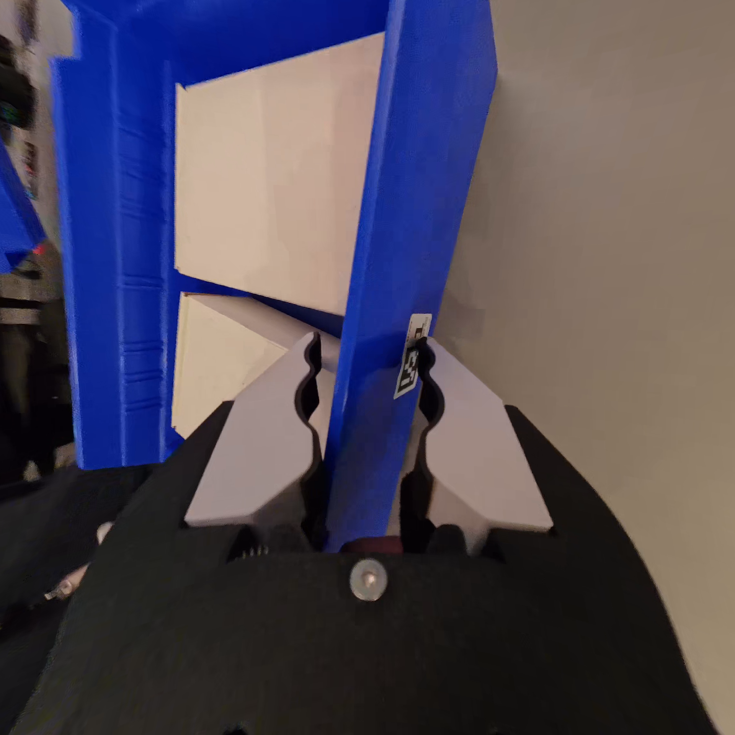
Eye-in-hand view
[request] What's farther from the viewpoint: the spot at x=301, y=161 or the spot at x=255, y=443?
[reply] the spot at x=301, y=161
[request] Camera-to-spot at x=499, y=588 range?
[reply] 4.9 centimeters
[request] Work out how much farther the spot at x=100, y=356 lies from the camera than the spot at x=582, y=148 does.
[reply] 8.3 centimeters
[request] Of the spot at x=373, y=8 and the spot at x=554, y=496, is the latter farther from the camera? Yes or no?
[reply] no
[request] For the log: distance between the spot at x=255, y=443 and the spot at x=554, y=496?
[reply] 7.0 centimeters
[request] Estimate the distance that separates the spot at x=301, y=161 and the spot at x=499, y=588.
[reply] 17.0 centimeters
